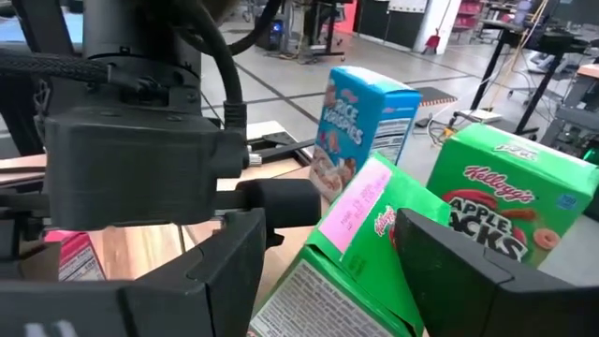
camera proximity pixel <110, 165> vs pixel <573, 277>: Pixel <110, 165>.
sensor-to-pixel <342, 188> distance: 0.289 meters.
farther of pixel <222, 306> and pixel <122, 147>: Pixel <122, 147>.
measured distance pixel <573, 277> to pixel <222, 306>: 2.274 meters.
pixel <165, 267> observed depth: 0.063 meters.
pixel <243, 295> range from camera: 0.079 meters.
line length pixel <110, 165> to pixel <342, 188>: 0.219 meters.
